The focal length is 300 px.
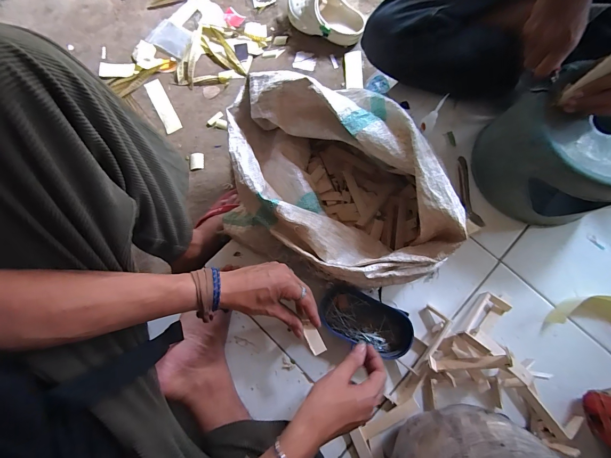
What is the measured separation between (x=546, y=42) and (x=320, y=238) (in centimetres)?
44.4

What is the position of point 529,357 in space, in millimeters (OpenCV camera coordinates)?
(387, 222, 524)

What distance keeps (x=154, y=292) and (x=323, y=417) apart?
24.4 cm

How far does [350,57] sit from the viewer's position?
31.95 inches

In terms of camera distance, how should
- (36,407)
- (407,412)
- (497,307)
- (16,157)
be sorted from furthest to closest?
(497,307)
(407,412)
(36,407)
(16,157)

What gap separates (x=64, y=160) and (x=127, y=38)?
860 millimetres

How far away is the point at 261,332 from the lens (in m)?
0.547

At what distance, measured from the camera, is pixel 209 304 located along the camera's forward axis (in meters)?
0.380

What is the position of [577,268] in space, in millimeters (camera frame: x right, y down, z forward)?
(515, 75, 574)

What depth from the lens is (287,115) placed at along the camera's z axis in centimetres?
53.5

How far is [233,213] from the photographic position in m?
0.625

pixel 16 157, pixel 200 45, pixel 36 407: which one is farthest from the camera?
pixel 200 45

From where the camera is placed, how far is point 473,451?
0.356m

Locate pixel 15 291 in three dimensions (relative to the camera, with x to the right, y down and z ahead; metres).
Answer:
(-0.272, 0.059, 0.284)

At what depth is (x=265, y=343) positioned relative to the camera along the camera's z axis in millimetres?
544

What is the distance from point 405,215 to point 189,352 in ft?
1.441

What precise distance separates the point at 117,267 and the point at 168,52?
0.779 metres

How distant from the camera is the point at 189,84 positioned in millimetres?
868

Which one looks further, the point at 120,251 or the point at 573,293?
the point at 573,293

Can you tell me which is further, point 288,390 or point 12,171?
point 288,390

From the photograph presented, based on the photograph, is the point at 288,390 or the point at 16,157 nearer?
the point at 16,157

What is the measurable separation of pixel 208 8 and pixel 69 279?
3.077 feet

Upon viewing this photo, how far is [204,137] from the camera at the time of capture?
2.612 ft
